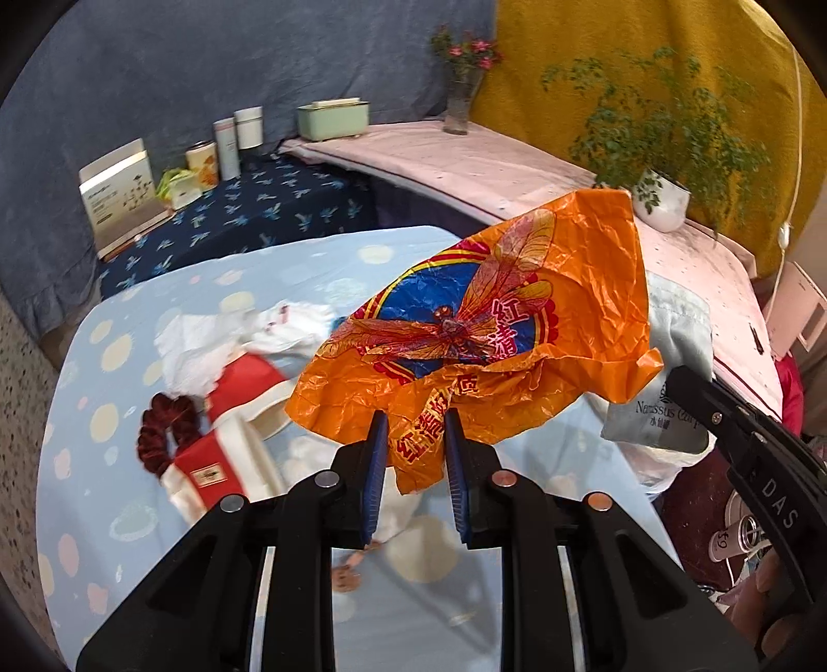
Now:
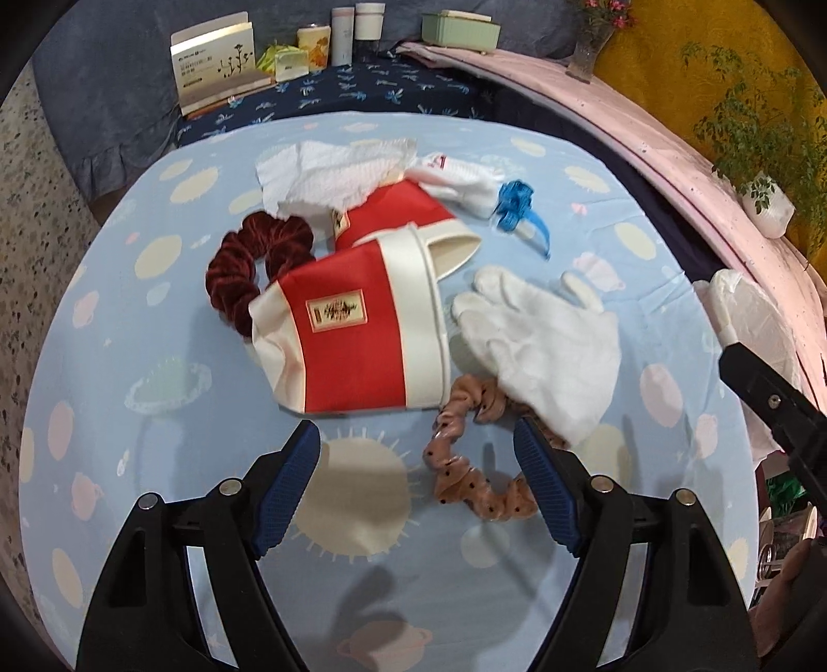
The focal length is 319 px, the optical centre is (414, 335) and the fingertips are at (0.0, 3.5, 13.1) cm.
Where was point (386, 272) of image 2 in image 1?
[224, 451]
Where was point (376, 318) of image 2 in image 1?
[228, 477]
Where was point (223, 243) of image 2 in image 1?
[142, 422]
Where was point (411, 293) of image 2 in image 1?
[240, 462]
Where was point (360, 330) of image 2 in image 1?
[223, 485]
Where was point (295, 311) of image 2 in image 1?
[189, 476]
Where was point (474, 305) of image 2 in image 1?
[304, 445]
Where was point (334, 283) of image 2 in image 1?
[202, 459]
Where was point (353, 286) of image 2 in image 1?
[212, 461]
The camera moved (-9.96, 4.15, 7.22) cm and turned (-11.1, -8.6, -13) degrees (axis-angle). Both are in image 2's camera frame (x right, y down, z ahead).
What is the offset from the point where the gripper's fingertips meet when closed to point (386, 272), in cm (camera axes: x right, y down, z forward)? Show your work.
Same point in image 1: (224, 451)
Lens distortion: too large to triangulate
Depth by eye ≈ 13.7 cm
Right of the camera = (x − centre x) × depth ÷ focal length = (386 − 414) × 13.7 ÷ 319 = -1.2 cm
Down from the camera = (y − centre y) × depth ÷ focal length = (272 − 335) × 13.7 ÷ 319 = -2.7 cm
Offset = (right, down, depth) − fingertips = (-1.2, -2.7, 13.7) − (0.0, 3.5, 13.1) = (-1.2, -6.2, 0.6) cm
Is that point where the fingertips would close? no
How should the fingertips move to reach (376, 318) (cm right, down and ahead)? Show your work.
Same point in image 1: (228, 477)
Lens distortion: too large to triangulate
Depth by eye ≈ 14.1 cm
Right of the camera = (x − centre x) × depth ÷ focal length = (376 − 414) × 14.1 ÷ 319 = -1.7 cm
Down from the camera = (y − centre y) × depth ÷ focal length = (318 − 335) × 14.1 ÷ 319 = -0.8 cm
Offset = (right, down, depth) − fingertips = (-1.7, -0.8, 14.1) − (0.0, 3.5, 13.1) = (-1.7, -4.3, 1.0) cm
Is that point where the fingertips would close? no
